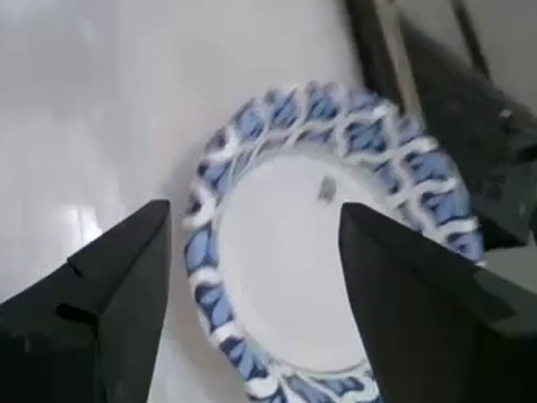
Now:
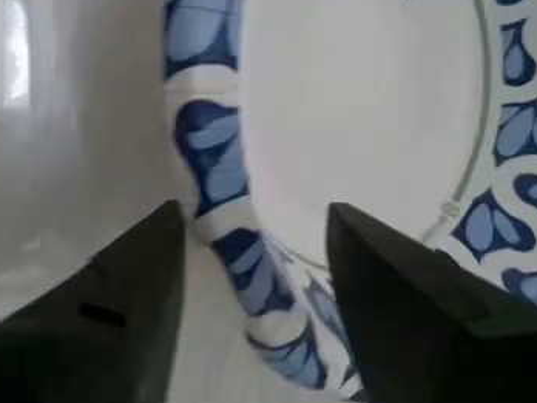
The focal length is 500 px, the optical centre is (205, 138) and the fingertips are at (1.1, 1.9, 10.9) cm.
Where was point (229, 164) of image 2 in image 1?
[219, 310]
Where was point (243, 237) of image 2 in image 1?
[233, 339]
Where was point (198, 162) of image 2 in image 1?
[207, 309]
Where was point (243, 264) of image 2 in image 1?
[234, 353]
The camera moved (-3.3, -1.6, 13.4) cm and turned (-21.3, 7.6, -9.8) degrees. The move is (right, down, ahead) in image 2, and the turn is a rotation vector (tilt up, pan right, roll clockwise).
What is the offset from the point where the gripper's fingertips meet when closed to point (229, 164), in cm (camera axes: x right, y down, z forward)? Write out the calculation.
Same point in image 1: (219, 310)
Lens distortion: small
Corrected for the turn = (219, 310) rotated by (21.3, -7.6, 9.8) degrees = (140, 113)
Shift in x = 140 - 229 = -89 px
Pixels from centre = 140 - 205 = -65 px
Depth = (focal length * move right - pixels from centre * move ahead) / shift = (500 * (-3.3) - (-65) * 13.4) / (-89) = (-1650 - (-871)) / (-89) = -779 / (-89) = 8.8 cm
Right of the camera = (x - centre x) * depth / focal length = (229 - 205) * 8.8 / 500 = 0.4 cm
Down from the camera = (y - centre y) * depth / focal length = (164 - 138) * 8.8 / 500 = 0.5 cm
From the fingertips = (right, down, depth) - fingertips = (0.4, 0.5, 8.8) - (1.1, 1.9, 10.9) = (-0.7, -1.4, -2.1) cm
Between the fingers? no
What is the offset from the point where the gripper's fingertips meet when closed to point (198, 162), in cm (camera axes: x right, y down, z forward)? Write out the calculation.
Same point in image 1: (207, 309)
Lens distortion: small
Corrected for the turn = (207, 309) rotated by (21.3, -7.6, 9.8) degrees = (129, 111)
Shift in x = 129 - 198 = -69 px
Pixels from centre = 129 - 205 = -76 px
Depth = (focal length * move right - pixels from centre * move ahead) / shift = (500 * (-3.3) - (-76) * 13.4) / (-69) = (-1650 - (-1018.4)) / (-69) = -631.6 / (-69) = 9.2 cm
Right of the camera = (x - centre x) * depth / focal length = (198 - 205) * 9.2 / 500 = -0.1 cm
Down from the camera = (y - centre y) * depth / focal length = (162 - 138) * 9.2 / 500 = 0.4 cm
From the fingertips = (right, down, depth) - fingertips = (-0.1, 0.4, 9.2) - (1.1, 1.9, 10.9) = (-1.2, -1.5, -1.7) cm
Between the fingers? no
